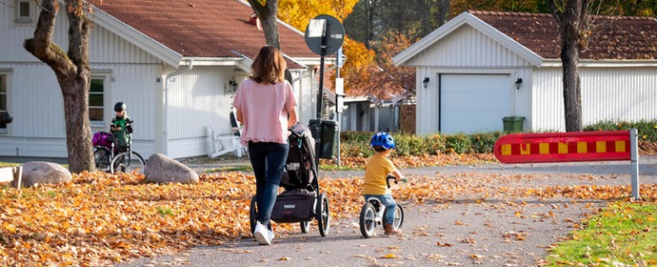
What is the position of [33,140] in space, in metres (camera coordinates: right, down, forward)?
(-7.39, 0.18, 29.39)

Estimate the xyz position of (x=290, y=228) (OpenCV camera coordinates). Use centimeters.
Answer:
(-39, 99, 1225)

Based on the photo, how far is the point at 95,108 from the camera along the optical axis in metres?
28.8

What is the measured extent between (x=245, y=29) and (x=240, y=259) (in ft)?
81.7

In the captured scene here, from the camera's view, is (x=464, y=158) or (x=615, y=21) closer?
(x=464, y=158)

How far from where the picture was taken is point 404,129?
138 ft

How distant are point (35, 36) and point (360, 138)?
14753 mm

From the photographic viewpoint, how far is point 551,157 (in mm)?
15672

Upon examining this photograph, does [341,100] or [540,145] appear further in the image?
[341,100]

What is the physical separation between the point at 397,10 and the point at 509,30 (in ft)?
122

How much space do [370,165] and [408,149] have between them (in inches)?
572

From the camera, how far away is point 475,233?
12.0m

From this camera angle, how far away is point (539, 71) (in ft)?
105

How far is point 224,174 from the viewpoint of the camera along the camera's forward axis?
66.1 feet

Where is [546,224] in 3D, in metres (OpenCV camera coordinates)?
(2.41, 1.01, 12.97)

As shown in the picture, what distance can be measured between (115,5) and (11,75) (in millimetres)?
3231

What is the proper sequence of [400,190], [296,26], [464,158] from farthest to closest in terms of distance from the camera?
[296,26]
[464,158]
[400,190]

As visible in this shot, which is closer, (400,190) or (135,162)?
(400,190)

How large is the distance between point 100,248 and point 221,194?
18.5 ft

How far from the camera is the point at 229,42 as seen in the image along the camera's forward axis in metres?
31.6

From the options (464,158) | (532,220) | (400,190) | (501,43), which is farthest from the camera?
(501,43)

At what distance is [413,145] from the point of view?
1041 inches

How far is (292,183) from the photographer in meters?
11.2
